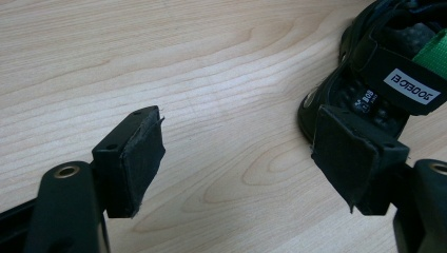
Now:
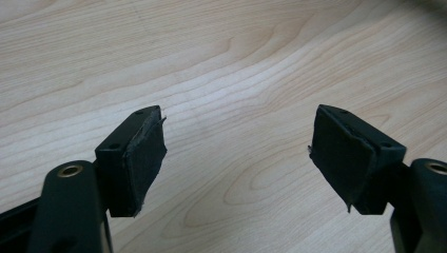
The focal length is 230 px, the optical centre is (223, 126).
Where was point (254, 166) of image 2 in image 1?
[272, 149]
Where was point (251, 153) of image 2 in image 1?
[269, 137]
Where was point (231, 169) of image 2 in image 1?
[250, 151]
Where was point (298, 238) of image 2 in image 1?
[314, 221]
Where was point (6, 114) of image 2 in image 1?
[39, 87]
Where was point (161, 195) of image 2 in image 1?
[182, 171]
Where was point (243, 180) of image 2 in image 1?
[261, 163]
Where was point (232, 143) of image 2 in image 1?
[251, 127]
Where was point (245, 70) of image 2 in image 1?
[265, 59]
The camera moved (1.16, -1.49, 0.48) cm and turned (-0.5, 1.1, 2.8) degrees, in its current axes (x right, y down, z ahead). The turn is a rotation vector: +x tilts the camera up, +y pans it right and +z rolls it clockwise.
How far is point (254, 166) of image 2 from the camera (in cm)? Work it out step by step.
Same point in image 1: (272, 149)
Lens distortion: small
Corrected for the turn = (272, 149) rotated by (0.5, -1.1, -2.8) degrees = (268, 145)
Shift in y = 145 - 166 = -21 px
Pixels from centre = 145 - 126 = 19 px
Depth = (focal length · move down - pixels from centre · move ahead) / shift = (230 · (-1.49) - 19 · 0.48) / (-21) = (-342.7 - 9.12) / (-21) = -351.82 / (-21) = 16.8 cm
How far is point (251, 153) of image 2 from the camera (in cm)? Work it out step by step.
Same point in image 1: (269, 137)
Lens distortion: small
Corrected for the turn = (269, 137) rotated by (0.5, -1.1, -2.8) degrees = (265, 133)
Shift in y = 133 - 153 = -20 px
Pixels from centre = 133 - 126 = 7 px
Depth = (focal length · move down - pixels from centre · move ahead) / shift = (230 · (-1.49) - 7 · 0.48) / (-20) = (-342.7 - 3.36) / (-20) = -346.06 / (-20) = 17.3 cm
